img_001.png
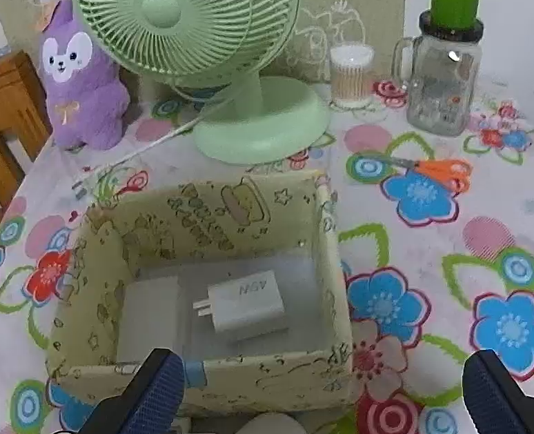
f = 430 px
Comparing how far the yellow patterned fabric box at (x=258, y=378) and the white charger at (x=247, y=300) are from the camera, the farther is the white charger.
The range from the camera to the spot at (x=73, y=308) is 27.9 cm.
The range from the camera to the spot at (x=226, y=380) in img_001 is 22.8 cm.
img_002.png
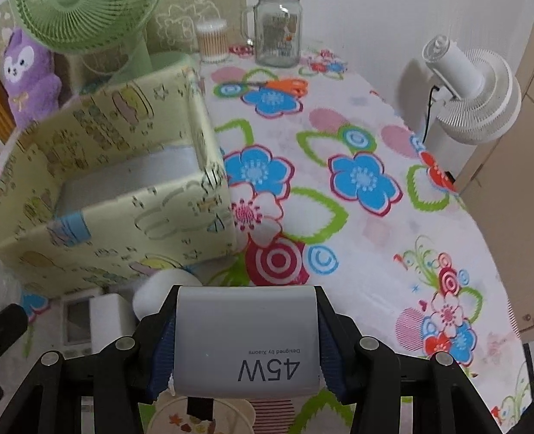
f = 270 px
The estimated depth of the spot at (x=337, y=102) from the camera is 34.2 cm.
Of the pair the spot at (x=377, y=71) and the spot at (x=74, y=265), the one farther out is the spot at (x=377, y=71).
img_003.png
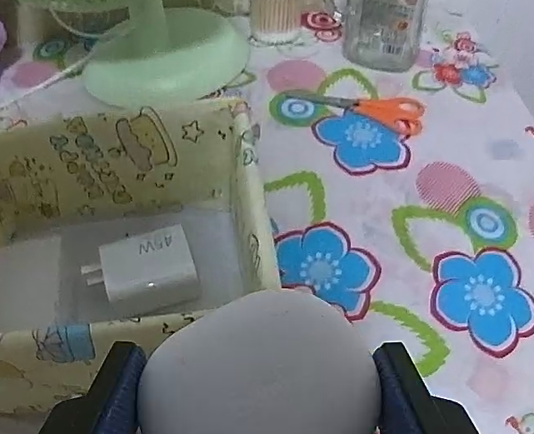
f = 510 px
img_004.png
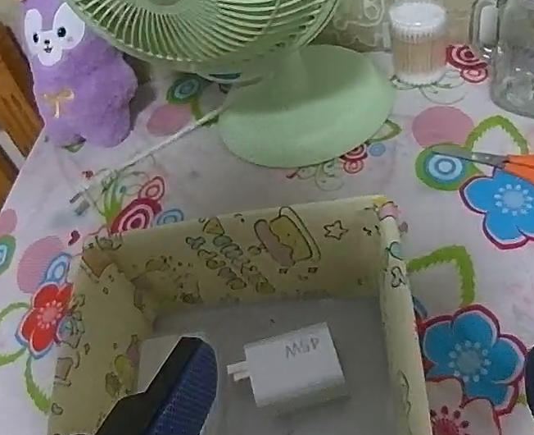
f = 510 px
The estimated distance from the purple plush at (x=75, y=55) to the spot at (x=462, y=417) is 47.2 cm.
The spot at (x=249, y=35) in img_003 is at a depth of 54.4 cm.
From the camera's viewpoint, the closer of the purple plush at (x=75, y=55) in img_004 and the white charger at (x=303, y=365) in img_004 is the white charger.
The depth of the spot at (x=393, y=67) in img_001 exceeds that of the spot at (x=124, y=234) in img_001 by 20.8 cm.
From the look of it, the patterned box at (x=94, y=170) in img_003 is 32.4 cm from the camera.
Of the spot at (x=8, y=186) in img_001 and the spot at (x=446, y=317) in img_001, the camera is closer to the spot at (x=446, y=317) in img_001.
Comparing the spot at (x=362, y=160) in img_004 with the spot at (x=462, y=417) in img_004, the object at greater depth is the spot at (x=362, y=160) in img_004.
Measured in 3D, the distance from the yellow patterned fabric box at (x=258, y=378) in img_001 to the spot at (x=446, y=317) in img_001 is 18.1 cm.
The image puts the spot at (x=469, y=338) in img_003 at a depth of 30.3 cm.
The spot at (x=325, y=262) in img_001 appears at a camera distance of 27.0 cm.
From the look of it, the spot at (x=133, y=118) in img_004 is 56.6 cm from the camera.
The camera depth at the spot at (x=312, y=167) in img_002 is 27.1 cm.
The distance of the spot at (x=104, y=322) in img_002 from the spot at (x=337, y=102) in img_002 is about 37.1 cm.
